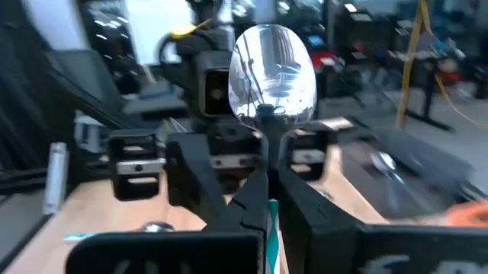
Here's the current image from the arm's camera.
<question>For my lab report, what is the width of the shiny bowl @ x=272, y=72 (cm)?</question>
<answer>about 4 cm</answer>
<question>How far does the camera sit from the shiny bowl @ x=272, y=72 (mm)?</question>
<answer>about 109 mm</answer>
